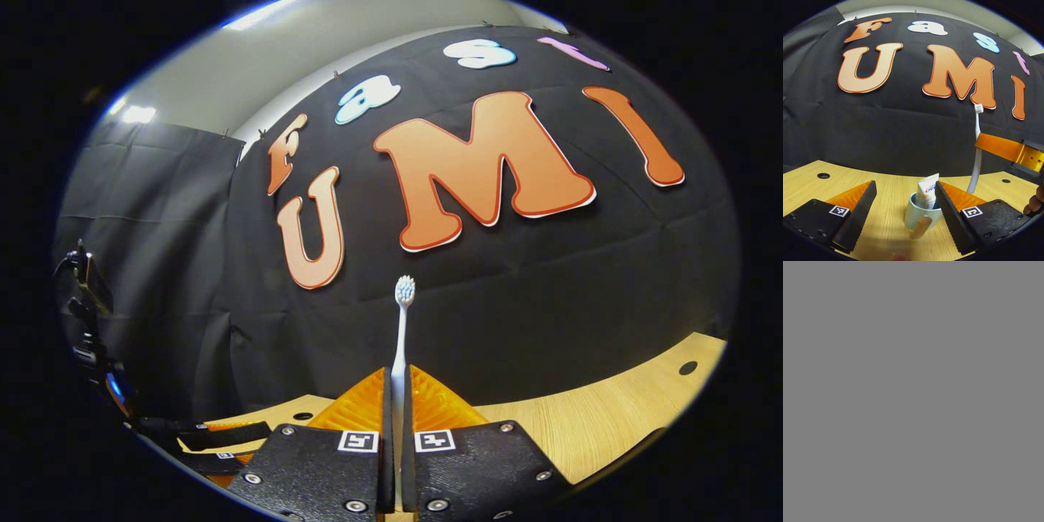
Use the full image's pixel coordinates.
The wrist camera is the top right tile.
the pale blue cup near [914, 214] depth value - 189 mm
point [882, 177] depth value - 482 mm
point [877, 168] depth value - 509 mm
